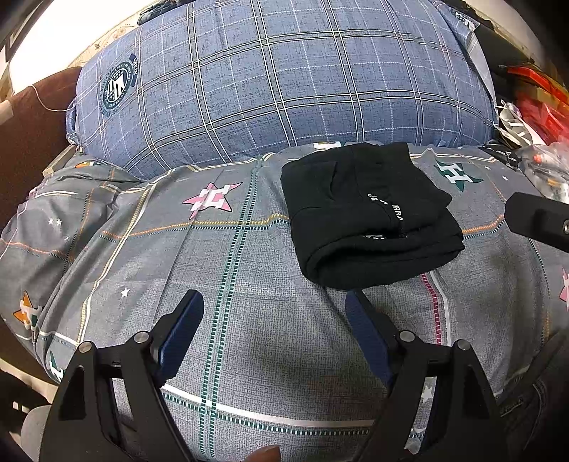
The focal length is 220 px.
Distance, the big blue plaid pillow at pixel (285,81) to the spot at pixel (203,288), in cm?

About 40.8cm.

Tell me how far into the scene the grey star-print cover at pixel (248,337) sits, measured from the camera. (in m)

About 0.176m.

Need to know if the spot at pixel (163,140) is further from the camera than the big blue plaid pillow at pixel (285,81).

Yes.

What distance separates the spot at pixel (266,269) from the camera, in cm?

About 21.9cm.

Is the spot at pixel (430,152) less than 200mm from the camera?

No.

